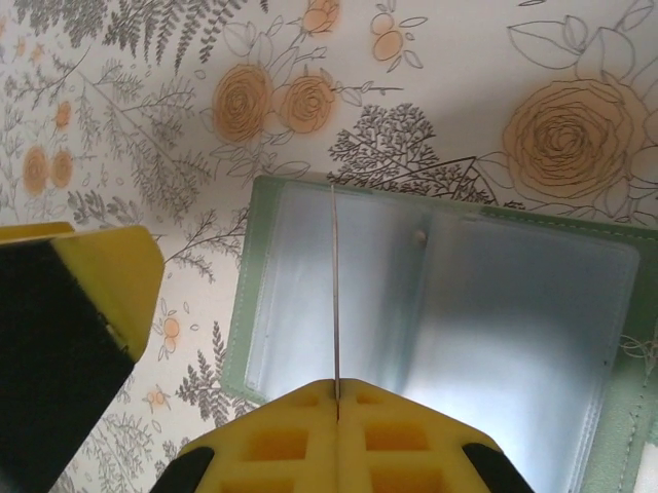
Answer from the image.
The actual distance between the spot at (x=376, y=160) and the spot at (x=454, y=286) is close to 59mm.
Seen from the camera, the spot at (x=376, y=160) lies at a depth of 164mm.
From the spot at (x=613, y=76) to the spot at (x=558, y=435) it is 116mm.
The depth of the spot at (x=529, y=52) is 135mm.
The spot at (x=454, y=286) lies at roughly 147mm from the camera.
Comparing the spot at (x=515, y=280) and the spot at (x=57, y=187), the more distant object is the spot at (x=57, y=187).
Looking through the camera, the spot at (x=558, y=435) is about 130mm away.
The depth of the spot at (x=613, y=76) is 123mm.
